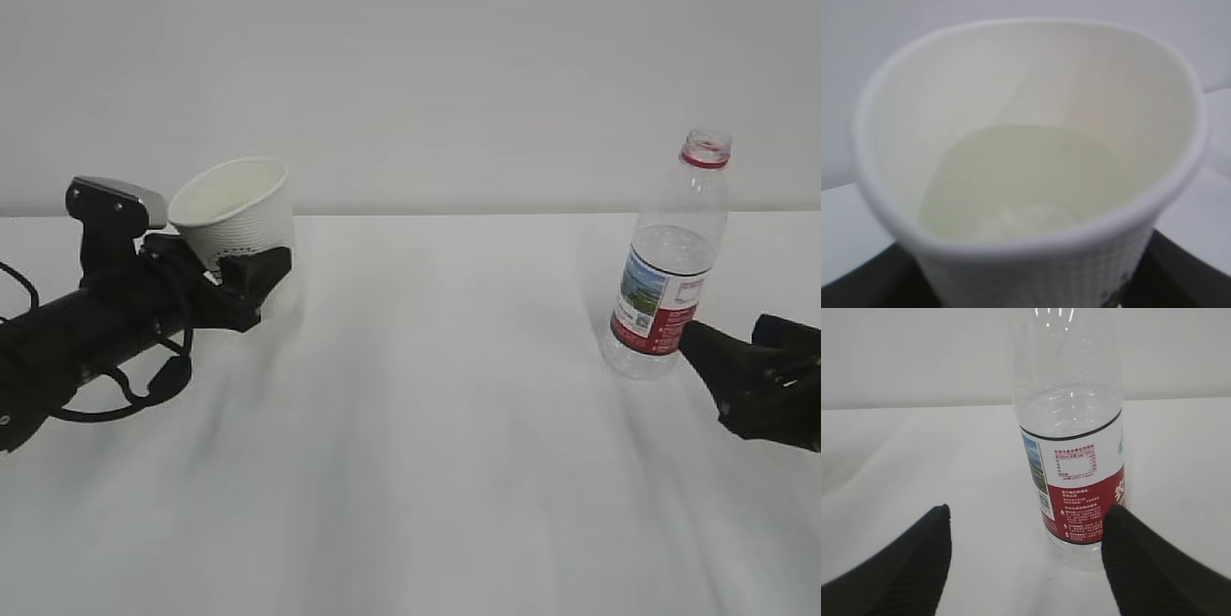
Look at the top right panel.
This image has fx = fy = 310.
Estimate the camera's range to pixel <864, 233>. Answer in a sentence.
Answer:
The distance from the camera to pixel <864, 233> is 24.1 centimeters.
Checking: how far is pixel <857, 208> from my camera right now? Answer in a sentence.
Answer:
Seen from the camera, pixel <857, 208> lies at a depth of 26.1 centimeters.
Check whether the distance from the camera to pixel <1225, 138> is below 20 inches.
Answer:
yes
